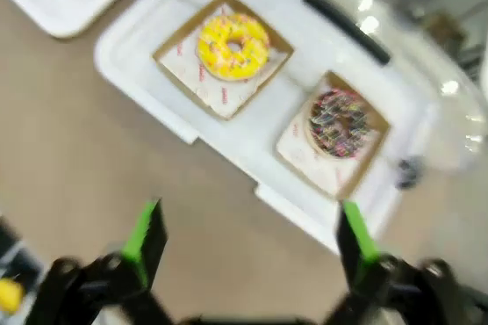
The yellow sprinkled donut less wide than 5 inches? Answer yes or no. Yes
How far are the yellow sprinkled donut at 228,65 and the cardboard tray at 279,43 from each other (inches)? Roughly 3.3 inches
